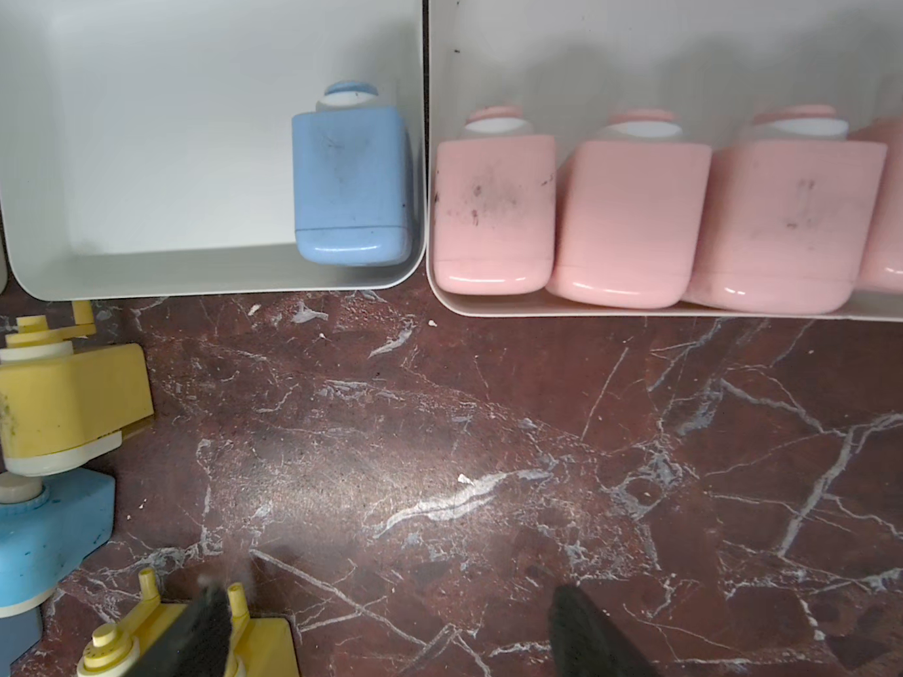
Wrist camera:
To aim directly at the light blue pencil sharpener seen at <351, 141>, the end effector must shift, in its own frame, up.
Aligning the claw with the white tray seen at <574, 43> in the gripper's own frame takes 102 mm to the right and 123 mm up.
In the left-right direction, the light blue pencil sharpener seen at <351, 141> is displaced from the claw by 18 mm to the left.
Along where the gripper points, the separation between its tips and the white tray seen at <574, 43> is 231 mm.
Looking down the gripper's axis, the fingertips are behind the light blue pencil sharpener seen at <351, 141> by 157 mm.
